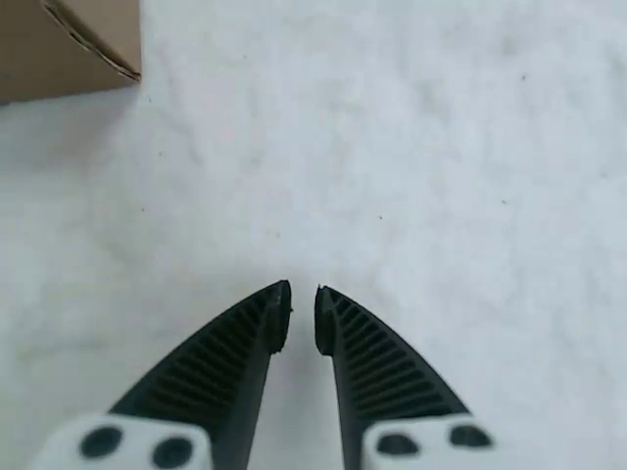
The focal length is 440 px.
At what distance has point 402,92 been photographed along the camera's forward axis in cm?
17.5

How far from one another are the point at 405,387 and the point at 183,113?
0.14m

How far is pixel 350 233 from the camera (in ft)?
0.56

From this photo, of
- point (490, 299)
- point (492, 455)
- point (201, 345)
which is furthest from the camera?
point (490, 299)

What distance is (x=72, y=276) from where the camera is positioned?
0.18 metres

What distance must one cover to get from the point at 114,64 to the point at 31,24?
0.03 metres

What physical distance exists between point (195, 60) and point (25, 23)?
64 millimetres

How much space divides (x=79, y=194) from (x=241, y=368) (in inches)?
4.89

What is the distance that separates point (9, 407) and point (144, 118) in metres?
0.13

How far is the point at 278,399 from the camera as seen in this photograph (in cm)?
16.3

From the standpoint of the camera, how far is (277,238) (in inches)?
6.79

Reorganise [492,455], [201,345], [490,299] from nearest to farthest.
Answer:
[492,455], [201,345], [490,299]

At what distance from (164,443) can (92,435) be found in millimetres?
13

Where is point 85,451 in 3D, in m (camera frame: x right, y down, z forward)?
(-0.038, 0.035, 0.070)

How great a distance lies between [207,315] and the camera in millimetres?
171

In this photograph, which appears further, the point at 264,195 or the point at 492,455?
the point at 264,195

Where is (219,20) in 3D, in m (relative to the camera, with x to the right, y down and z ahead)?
(-0.043, -0.090, 0.185)

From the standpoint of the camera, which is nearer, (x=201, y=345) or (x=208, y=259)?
(x=201, y=345)

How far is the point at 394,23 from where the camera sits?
179mm

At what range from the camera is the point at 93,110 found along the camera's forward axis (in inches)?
7.27

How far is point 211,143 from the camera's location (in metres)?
0.18

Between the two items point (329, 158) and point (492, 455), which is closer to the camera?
point (492, 455)

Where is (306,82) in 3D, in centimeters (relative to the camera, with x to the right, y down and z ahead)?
(-0.7, -6.2, 17.9)
